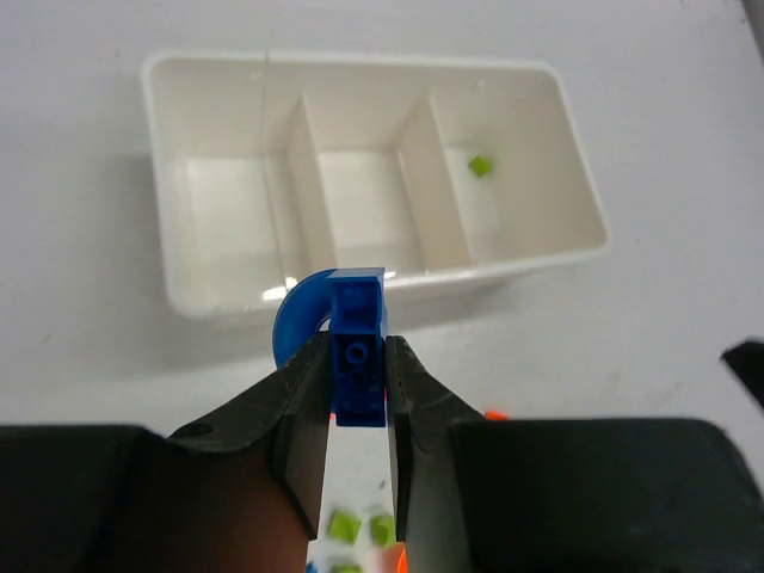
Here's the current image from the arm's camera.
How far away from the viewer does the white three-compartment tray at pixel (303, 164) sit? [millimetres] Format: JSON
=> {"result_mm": 303}
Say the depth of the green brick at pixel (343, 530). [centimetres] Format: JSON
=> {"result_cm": 29.0}
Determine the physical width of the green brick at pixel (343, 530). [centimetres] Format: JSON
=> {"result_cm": 1.9}
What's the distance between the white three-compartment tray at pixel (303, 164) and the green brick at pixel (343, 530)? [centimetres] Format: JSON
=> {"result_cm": 23.4}
